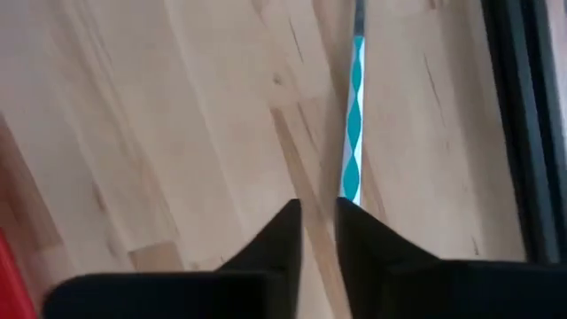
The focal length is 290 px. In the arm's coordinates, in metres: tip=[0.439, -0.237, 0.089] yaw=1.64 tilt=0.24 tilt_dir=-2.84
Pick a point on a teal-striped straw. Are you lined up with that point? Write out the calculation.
Teal-striped straw: pixel (351, 174)
Going straight down, the gripper lands at: (312, 171)
Error right in the image ≈ 0.025 m
Error up in the image ≈ 0.000 m
Image right, in the arm's axes = (cos(yaw), sin(yaw)) = (cos(1.64), sin(1.64)) = (-0.069, 0.998)
Image up, in the arm's axes = (-sin(yaw), cos(yaw)) = (-0.998, -0.069)
Move = error right × image right + error up × image up = 0.025 × (-0.069, 0.998) + 0.000 × (-0.998, -0.069) = (-0.002, 0.025) m
Target = tip + move = (0.439, -0.237) + (-0.002, 0.025) = (0.437, -0.212) m
Distance to move = √((-0.002)² + 0.025²) = 0.025 m
Lined up (within 0.02 m)? 0.025 ≥ 0.02, so no
